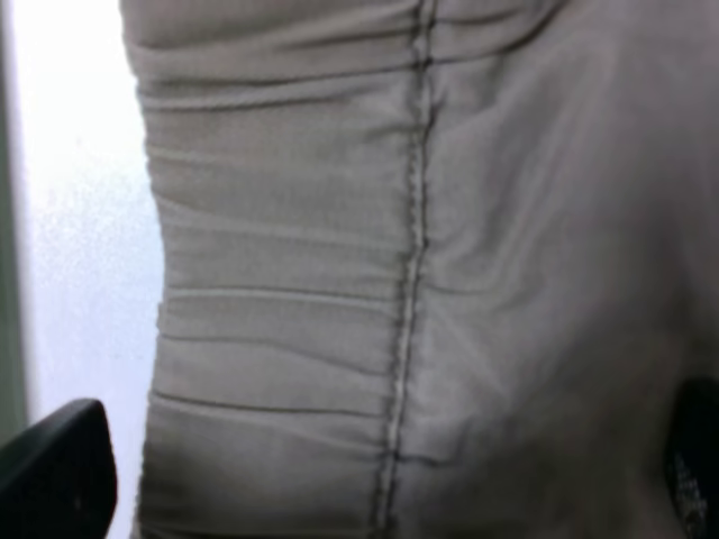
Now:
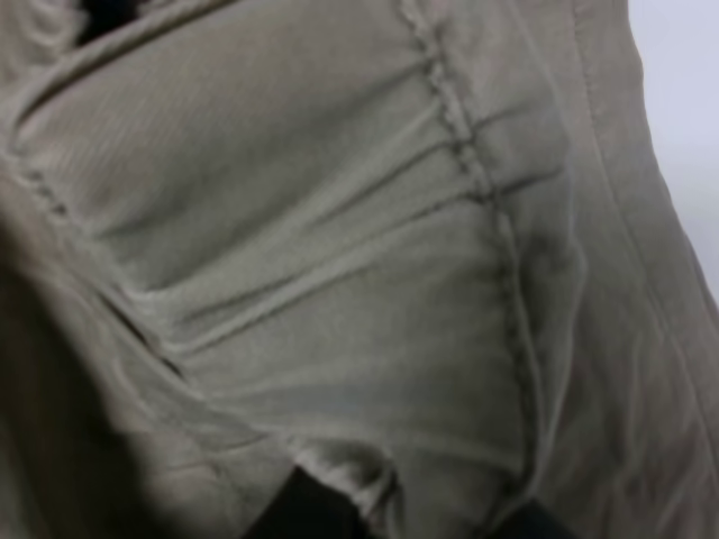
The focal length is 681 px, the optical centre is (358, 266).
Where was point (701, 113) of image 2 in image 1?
out of view
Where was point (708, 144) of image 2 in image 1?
out of view
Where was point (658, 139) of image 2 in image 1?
out of view
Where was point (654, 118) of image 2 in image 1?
out of view
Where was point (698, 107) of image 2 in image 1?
out of view
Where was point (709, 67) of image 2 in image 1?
out of view
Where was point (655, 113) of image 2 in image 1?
out of view
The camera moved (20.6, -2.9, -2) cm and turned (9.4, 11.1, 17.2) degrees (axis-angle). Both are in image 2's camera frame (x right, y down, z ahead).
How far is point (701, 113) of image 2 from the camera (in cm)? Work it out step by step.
In image 1: out of view, so can't triangulate
Depth ≈ 24.9 cm
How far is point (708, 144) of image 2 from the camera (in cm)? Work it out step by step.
In image 1: out of view, so can't triangulate
Depth ≈ 24.9 cm
